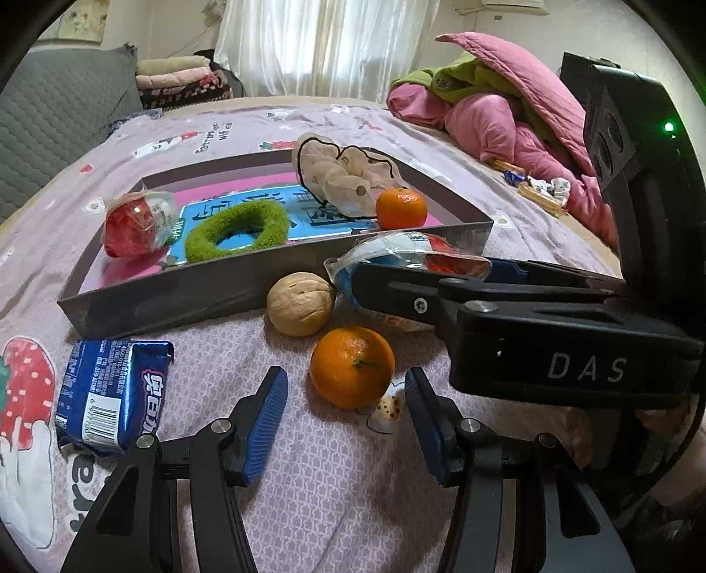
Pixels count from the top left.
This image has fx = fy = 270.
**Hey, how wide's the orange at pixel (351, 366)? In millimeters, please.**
35 millimeters

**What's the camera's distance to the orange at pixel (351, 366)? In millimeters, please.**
107 millimeters

